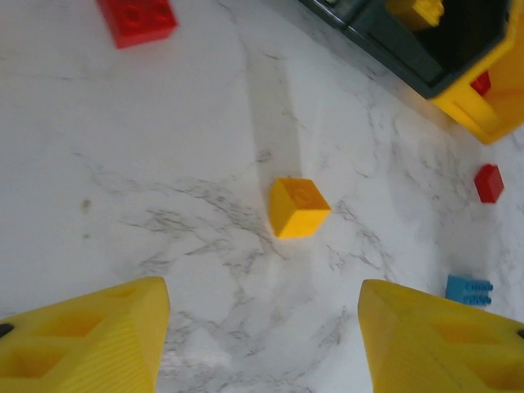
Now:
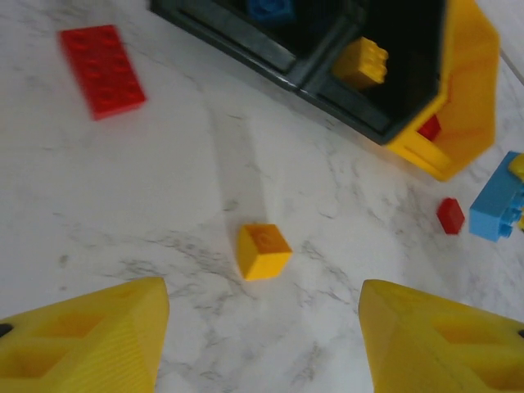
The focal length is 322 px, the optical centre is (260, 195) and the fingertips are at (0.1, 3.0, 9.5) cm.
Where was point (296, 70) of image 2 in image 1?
[345, 2]
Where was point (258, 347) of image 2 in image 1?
[286, 308]
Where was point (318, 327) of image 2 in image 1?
[348, 292]
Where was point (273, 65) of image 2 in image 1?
out of view
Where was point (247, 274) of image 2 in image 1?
[280, 232]
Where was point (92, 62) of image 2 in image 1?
out of view
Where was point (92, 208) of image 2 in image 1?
[116, 150]
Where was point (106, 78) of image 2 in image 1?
out of view
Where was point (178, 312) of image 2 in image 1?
[206, 268]
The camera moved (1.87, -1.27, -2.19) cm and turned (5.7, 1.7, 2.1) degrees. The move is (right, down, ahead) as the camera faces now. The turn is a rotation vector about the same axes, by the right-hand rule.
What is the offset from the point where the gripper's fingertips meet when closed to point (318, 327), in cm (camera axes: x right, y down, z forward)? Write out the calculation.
Same point in image 1: (348, 292)
Lens distortion: small
Corrected for the turn = (348, 292) rotated by (-5.7, -1.7, -2.1) degrees = (345, 324)
Disparity in x = 345 - 318 = 27 px
Pixels from centre = 345 - 260 = 85 px
Depth = (focal length × move right - pixels from centre × move ahead) / disparity = (322 × 1.87 - 85 × (-2.19)) / 27 = (602.14 - (-186.15)) / 27 = 788.29 / 27 = 29.2 cm
Right of the camera = (x - centre x) × depth / focal length = (318 - 260) × 29.2 / 322 = 5.3 cm
Down from the camera = (y - centre y) × depth / focal length = (327 - 195) × 29.2 / 322 = 12.0 cm
From the fingertips = (right, down, depth) - fingertips = (5.3, 12.0, 29.2) - (0.1, 3.0, 9.5) = (5.2, 9.0, 19.7) cm
Between the fingers? no
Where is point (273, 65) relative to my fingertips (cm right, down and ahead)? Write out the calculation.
Same point in image 1: out of view, so can't triangulate
Depth ≈ 23.9 cm
Right of the camera = (x - centre x) × depth / focal length = (273 - 260) × 23.9 / 322 = 1.0 cm
Down from the camera = (y - centre y) × depth / focal length = (65 - 195) × 23.9 / 322 = -9.6 cm
From the fingertips = (right, down, depth) - fingertips = (1.0, -9.6, 23.9) - (0.1, 3.0, 9.5) = (0.9, -12.6, 14.4) cm
Between the fingers? no
